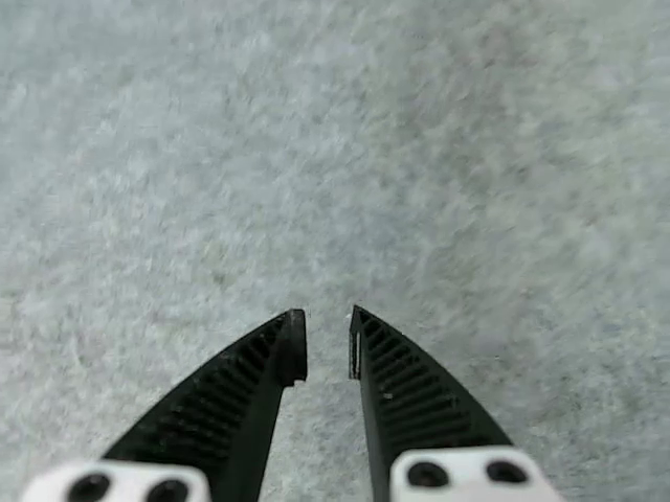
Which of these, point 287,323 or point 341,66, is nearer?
point 287,323

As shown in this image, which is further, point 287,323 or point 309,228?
point 309,228

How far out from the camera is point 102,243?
0.230m

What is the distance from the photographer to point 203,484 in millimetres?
71

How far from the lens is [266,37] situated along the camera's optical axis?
229 mm

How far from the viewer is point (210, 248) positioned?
0.762ft

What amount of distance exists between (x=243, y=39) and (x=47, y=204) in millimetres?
122

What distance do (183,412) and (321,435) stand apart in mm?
164

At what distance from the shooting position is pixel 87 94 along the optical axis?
0.227m

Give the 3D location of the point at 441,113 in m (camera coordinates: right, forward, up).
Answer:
(0.058, 0.234, 0.065)

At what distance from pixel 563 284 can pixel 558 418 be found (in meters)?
0.068

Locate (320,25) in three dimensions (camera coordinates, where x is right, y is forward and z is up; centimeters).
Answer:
(-0.1, 23.0, 10.6)

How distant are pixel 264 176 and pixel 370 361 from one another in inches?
5.58

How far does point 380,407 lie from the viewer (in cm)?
9.4

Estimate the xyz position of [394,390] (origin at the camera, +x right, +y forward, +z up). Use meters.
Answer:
(0.015, 0.098, -0.030)

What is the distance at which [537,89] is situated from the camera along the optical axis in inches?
9.25

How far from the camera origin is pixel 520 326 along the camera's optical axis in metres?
0.240

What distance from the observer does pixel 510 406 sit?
0.242 meters

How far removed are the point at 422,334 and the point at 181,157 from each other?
147mm

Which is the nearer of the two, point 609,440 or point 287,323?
point 287,323

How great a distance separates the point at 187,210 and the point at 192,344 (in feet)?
0.215
